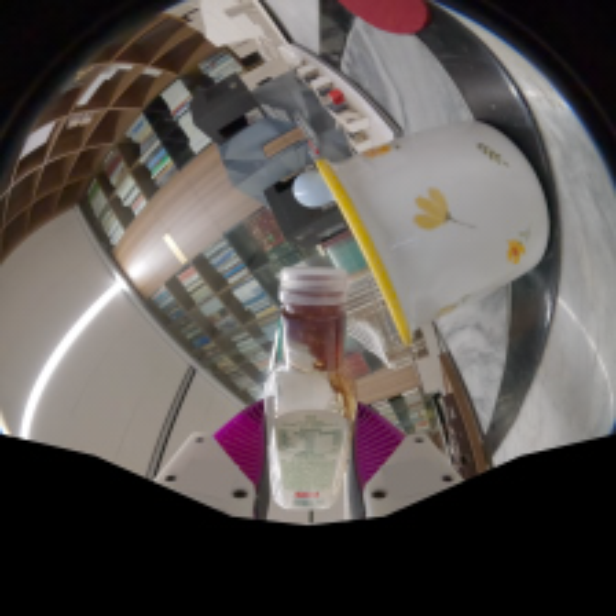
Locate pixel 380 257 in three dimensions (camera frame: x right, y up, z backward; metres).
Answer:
(0.022, 0.015, -0.070)

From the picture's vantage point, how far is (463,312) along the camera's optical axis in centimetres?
27.9

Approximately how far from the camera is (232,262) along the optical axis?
2.139m

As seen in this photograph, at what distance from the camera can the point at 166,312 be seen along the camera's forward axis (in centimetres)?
252.3

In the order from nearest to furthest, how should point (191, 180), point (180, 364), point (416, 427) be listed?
point (191, 180) → point (180, 364) → point (416, 427)

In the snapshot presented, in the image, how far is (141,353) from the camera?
227.4 cm

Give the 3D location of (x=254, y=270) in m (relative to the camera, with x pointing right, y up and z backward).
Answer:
(-0.500, 0.337, -2.175)

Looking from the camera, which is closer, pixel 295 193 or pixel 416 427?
pixel 295 193

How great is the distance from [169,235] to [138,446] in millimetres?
2217

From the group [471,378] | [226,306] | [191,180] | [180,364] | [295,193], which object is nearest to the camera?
[295,193]

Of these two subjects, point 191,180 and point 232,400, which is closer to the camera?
point 191,180

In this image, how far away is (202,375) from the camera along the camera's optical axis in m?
2.968

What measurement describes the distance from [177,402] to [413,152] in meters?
3.096

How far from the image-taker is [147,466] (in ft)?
5.314

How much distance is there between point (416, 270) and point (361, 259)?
6.891ft

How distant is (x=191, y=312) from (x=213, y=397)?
129.1 cm

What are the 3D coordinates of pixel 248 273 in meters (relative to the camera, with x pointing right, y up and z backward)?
(-0.557, 0.315, -2.194)

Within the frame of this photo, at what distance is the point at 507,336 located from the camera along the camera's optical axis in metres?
0.156

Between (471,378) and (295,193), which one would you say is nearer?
(295,193)

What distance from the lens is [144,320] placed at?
8.162ft

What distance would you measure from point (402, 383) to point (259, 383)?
6.348 ft

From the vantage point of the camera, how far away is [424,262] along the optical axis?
0.074 meters

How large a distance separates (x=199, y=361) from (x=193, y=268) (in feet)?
4.515
